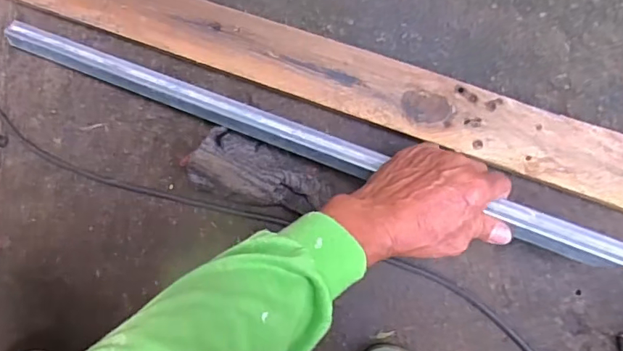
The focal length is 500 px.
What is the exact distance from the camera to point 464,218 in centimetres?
38.2

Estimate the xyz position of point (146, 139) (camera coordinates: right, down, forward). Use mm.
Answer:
(-171, -37, 490)

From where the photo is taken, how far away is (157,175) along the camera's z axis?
489 millimetres

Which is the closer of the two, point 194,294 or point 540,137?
point 194,294

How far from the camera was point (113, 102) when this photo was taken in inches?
19.37

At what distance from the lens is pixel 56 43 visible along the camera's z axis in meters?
0.474

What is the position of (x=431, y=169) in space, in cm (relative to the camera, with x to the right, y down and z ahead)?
(8.8, -0.5, 39.2)

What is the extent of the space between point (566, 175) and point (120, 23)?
443mm

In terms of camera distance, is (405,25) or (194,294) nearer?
(194,294)

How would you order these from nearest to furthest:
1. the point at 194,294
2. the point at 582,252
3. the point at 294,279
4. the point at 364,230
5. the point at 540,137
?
the point at 194,294 < the point at 294,279 < the point at 364,230 < the point at 582,252 < the point at 540,137

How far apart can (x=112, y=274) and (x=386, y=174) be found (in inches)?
11.43

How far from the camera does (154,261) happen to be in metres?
0.484

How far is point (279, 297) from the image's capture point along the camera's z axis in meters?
0.299

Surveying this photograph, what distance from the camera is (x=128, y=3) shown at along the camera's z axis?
1.578ft

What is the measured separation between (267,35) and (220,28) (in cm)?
4.7

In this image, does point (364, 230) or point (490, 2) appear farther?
point (490, 2)

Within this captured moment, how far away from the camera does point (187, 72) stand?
495 millimetres

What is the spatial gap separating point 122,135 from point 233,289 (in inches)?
10.89

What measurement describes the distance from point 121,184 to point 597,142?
0.444 meters

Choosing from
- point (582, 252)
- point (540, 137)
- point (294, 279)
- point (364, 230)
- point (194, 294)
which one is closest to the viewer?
point (194, 294)

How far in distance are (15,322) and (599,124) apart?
59.8cm

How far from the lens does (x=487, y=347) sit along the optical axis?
1.563 ft

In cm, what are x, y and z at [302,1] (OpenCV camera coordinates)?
(-1.1, -17.4, 49.8)
